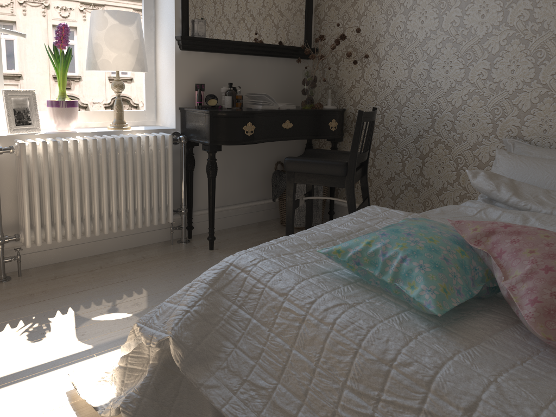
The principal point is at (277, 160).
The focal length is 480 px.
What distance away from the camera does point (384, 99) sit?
10.1ft

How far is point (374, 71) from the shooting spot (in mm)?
3124

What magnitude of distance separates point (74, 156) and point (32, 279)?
24.9 inches

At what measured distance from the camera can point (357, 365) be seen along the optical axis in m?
0.94

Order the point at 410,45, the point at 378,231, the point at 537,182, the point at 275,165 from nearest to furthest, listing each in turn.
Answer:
the point at 378,231 < the point at 537,182 < the point at 410,45 < the point at 275,165

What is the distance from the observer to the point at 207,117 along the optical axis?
8.78 ft

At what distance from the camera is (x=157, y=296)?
220 centimetres

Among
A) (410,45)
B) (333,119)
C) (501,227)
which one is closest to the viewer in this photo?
(501,227)

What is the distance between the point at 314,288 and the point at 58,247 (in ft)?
6.29

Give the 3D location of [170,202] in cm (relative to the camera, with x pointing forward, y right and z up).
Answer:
(278, -62, -25)

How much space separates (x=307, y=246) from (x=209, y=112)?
1424 mm

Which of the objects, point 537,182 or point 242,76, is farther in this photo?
point 242,76

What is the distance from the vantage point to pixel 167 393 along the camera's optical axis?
123 cm

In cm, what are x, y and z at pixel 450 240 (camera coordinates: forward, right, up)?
(112, 40, -19)

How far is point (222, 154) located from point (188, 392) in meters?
2.04

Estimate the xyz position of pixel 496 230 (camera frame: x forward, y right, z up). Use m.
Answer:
(1.06, 0.48, -0.16)

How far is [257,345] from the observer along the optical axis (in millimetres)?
1148

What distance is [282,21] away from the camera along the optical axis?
332 cm

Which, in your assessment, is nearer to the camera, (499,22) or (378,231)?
(378,231)

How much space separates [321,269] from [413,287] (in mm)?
283

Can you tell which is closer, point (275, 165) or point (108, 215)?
point (108, 215)

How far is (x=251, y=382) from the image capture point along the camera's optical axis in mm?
1103

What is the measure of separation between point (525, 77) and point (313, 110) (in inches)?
48.4
